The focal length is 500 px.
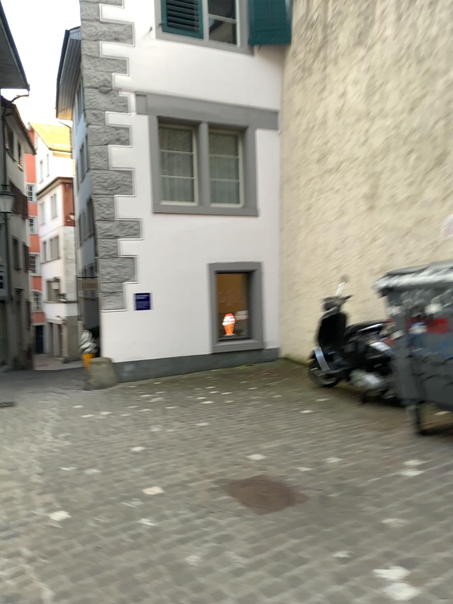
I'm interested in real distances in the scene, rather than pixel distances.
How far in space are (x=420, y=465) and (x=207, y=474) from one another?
4.57 feet

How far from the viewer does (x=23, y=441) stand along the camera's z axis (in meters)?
4.77

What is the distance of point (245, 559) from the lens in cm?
231

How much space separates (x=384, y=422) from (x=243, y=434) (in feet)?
3.97

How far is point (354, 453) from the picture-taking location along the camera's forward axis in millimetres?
3566

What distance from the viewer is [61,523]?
2865mm

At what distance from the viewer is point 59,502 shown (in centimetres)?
318

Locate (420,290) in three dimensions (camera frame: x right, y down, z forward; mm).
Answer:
(1465, -39, 3768)

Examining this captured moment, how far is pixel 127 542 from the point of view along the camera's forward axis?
2.57m

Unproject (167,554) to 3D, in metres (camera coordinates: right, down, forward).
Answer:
(-0.28, 1.25, 2.42)

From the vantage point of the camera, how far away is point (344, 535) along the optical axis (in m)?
2.42

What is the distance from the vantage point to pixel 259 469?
11.2ft

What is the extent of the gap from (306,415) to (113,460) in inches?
74.1

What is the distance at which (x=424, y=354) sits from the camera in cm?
363

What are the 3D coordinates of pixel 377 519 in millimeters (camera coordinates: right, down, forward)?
(773, 1138, 2545)
